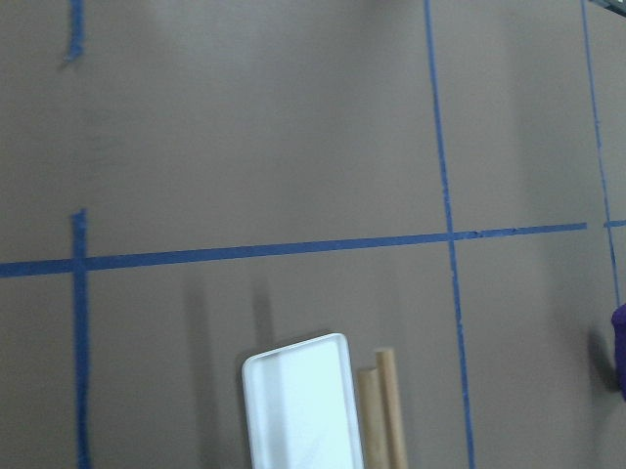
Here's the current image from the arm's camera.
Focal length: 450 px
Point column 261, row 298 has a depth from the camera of 41 cm.
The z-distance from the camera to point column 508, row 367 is 61 cm.
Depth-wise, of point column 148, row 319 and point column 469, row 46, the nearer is point column 148, row 319.
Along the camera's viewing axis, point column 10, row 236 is 31 cm out.
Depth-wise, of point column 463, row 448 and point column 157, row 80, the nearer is point column 157, row 80.
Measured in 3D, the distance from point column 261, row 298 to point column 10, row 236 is 20 cm.
